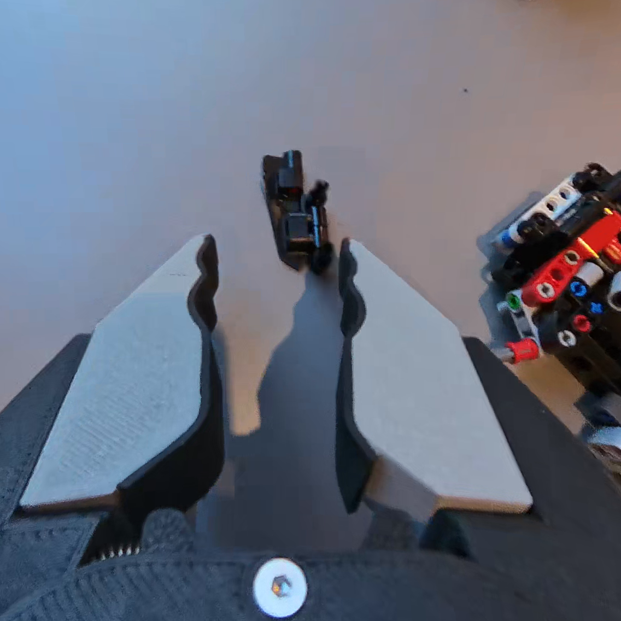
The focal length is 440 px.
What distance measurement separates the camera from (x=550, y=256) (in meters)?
0.15

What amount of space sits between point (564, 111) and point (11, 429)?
236 millimetres

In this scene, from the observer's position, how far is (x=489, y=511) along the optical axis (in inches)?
2.60

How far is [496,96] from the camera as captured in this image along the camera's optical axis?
0.20 meters

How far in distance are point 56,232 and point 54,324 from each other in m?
0.04

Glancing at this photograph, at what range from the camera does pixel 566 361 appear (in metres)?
0.17

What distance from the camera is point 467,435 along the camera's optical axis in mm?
76

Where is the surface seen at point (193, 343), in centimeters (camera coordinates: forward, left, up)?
(9.0, 2.5, -0.6)

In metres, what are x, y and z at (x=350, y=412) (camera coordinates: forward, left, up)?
(0.078, -0.006, -0.017)

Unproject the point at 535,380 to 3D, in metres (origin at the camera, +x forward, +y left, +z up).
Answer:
(0.169, -0.081, -0.024)

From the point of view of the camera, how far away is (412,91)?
19.2cm

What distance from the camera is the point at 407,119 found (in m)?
0.19

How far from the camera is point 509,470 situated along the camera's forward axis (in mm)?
71

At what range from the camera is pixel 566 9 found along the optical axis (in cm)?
21.7
